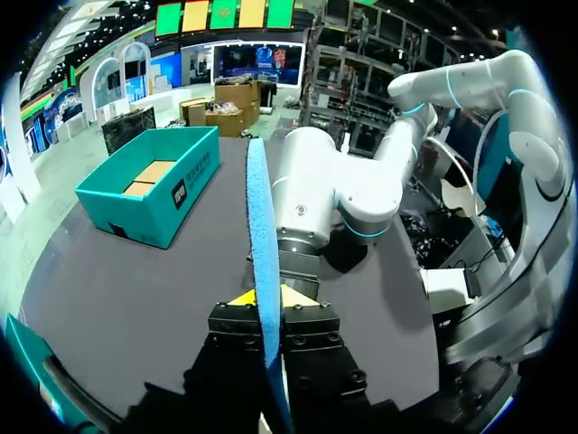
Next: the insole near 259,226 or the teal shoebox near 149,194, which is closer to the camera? the insole
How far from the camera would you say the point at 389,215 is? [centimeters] about 24.9 centimeters
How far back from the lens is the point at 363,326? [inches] about 11.5 inches
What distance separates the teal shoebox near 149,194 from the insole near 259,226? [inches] about 11.9 inches
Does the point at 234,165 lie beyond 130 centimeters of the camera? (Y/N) N
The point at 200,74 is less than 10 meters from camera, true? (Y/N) Y
